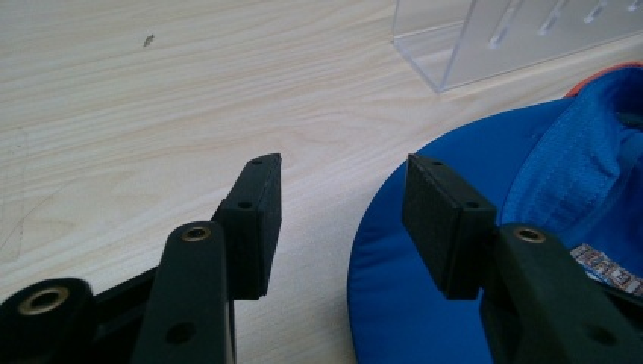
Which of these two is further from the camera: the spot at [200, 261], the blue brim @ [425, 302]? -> the blue brim @ [425, 302]
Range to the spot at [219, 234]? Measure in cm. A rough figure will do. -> approx. 7 cm
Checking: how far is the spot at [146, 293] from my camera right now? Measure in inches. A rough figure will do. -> approx. 3 in
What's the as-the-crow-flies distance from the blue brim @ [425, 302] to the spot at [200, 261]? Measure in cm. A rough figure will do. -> approx. 10 cm
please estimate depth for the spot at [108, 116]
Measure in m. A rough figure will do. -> approx. 0.20 m
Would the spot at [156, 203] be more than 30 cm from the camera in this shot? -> no
